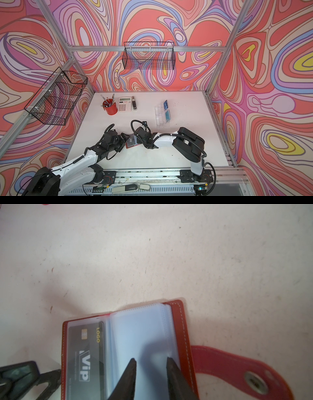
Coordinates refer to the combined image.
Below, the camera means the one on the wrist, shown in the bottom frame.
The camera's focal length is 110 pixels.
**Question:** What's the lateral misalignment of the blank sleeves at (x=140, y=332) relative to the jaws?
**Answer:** Relative to the jaws, the side-to-side position of the blank sleeves at (x=140, y=332) is 0.5 in left.

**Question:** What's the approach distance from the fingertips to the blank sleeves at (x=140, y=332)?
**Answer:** To be level with the blank sleeves at (x=140, y=332), the gripper must still advance 1.0 in.

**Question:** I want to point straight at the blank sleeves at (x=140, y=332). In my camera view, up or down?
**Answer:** In the camera picture, the vertical way to aim at the blank sleeves at (x=140, y=332) is up.

